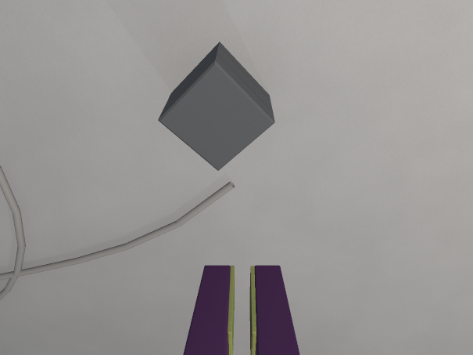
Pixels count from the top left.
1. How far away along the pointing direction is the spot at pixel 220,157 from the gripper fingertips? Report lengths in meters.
about 0.038 m
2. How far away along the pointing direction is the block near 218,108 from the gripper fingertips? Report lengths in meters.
about 0.038 m
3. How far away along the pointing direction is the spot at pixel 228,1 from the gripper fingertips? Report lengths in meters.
about 0.063 m
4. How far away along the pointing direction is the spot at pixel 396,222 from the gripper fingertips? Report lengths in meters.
about 0.064 m
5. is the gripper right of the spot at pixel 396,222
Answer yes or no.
no
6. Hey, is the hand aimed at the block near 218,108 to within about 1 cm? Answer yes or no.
no
